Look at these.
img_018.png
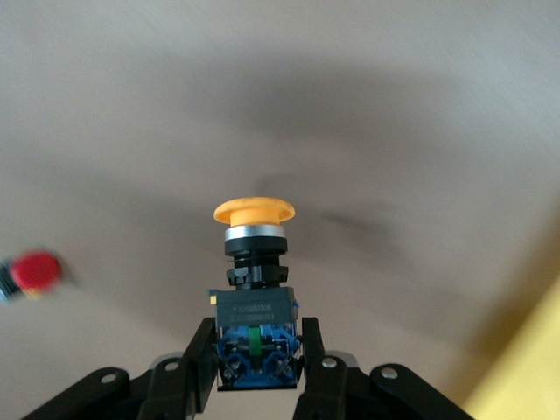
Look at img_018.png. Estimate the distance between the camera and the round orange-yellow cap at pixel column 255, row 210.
14.9 centimetres

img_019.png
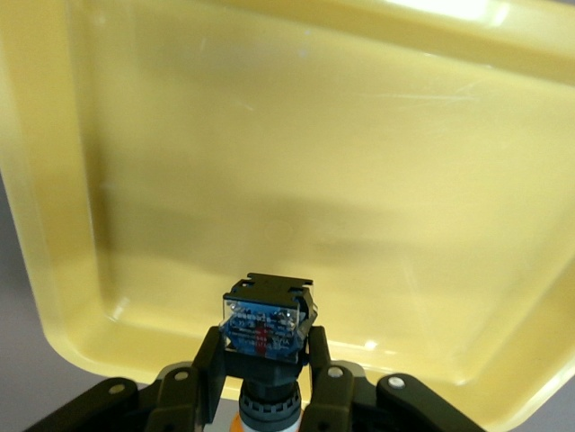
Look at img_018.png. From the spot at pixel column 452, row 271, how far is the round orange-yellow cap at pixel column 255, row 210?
13.4 centimetres

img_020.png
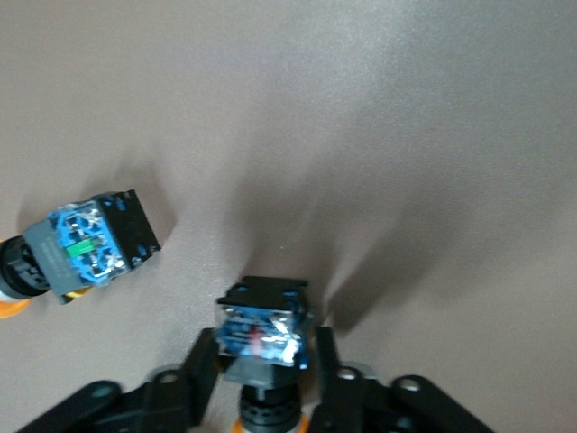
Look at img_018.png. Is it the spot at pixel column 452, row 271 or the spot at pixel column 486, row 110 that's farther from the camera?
the spot at pixel column 452, row 271

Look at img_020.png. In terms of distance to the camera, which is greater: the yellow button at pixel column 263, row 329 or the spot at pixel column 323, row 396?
the yellow button at pixel column 263, row 329

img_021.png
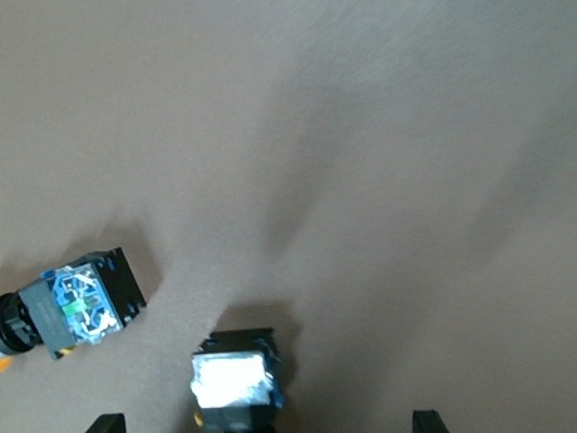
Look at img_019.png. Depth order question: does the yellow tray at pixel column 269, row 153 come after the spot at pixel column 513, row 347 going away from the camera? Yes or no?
no

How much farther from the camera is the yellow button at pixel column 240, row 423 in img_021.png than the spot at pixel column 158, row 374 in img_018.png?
10.0 centimetres

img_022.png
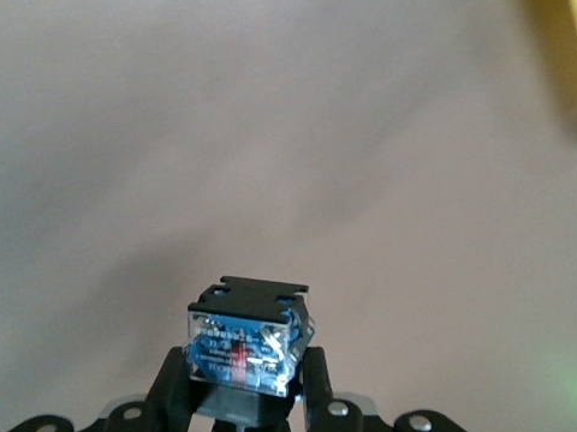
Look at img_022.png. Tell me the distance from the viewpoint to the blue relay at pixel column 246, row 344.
13.5 centimetres

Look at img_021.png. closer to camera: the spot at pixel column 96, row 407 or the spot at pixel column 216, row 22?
the spot at pixel column 216, row 22

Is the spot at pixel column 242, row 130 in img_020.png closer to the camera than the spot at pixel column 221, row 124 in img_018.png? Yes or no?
yes

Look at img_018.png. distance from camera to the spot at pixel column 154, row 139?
24.9 centimetres

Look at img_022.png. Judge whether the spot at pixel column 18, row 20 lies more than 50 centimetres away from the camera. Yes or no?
no

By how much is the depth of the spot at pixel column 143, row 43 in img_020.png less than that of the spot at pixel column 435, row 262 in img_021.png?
7.0 centimetres

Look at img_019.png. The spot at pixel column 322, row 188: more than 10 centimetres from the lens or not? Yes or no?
yes

